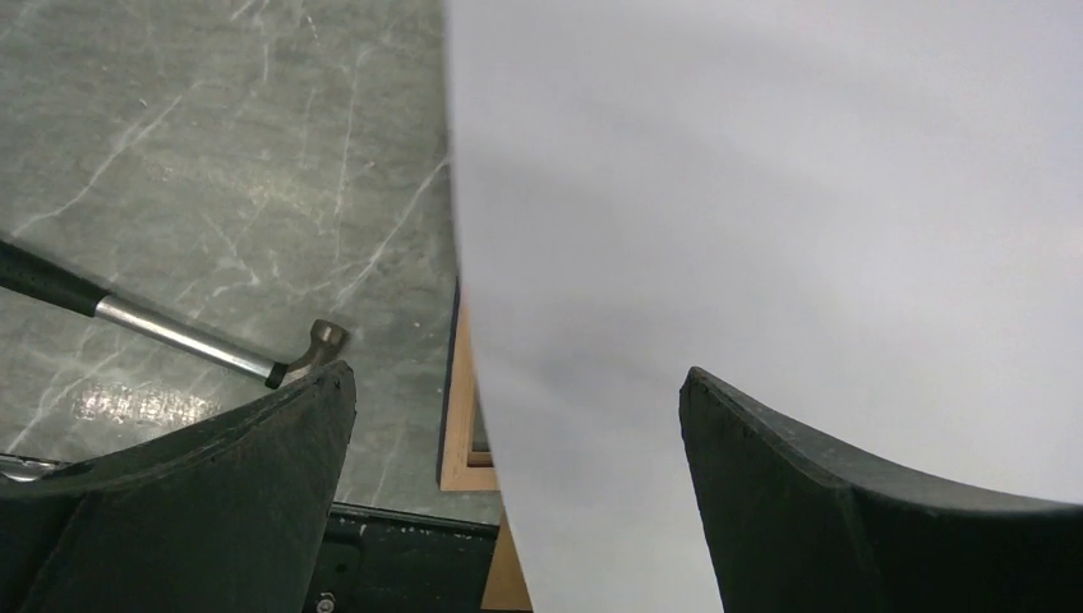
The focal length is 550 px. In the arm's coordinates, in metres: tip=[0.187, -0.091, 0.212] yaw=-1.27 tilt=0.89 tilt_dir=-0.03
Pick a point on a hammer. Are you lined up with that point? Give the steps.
Hammer: pixel (32, 275)
Spot straight below the gripper: (407, 317)
Error right in the picture ≈ -0.181 m
Error up in the picture ≈ 0.025 m
Picture right, in the arm's axes = (cos(yaw), sin(yaw)) = (cos(-1.27), sin(-1.27)) = (0.296, -0.955)
Picture up, in the arm's axes = (-sin(yaw), cos(yaw)) = (0.955, 0.296)
Move = error right × picture right + error up × picture up = -0.181 × (0.296, -0.955) + 0.025 × (0.955, 0.296) = (-0.030, 0.180) m
New position = tip + move = (0.187, -0.091) + (-0.030, 0.180) = (0.157, 0.089) m
Distance to move = √((-0.030)² + 0.180²) = 0.182 m
Lined up (within 0.02 m)? 0.182 ≥ 0.02, so no
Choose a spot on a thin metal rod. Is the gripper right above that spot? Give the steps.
Thin metal rod: pixel (118, 312)
Spot straight below the gripper: (407, 317)
Error right in the picture ≈ -0.147 m
Error up in the picture ≈ 0.007 m
Picture right, in the arm's axes = (cos(yaw), sin(yaw)) = (cos(-1.27), sin(-1.27)) = (0.296, -0.955)
Picture up, in the arm's axes = (-sin(yaw), cos(yaw)) = (0.955, 0.296)
Move = error right × picture right + error up × picture up = -0.147 × (0.296, -0.955) + 0.007 × (0.955, 0.296) = (-0.037, 0.142) m
New position = tip + move = (0.187, -0.091) + (-0.037, 0.142) = (0.150, 0.051) m
Distance to move = √((-0.037)² + 0.142²) = 0.147 m
Lined up (within 0.02 m)? 0.147 ≥ 0.02, so no
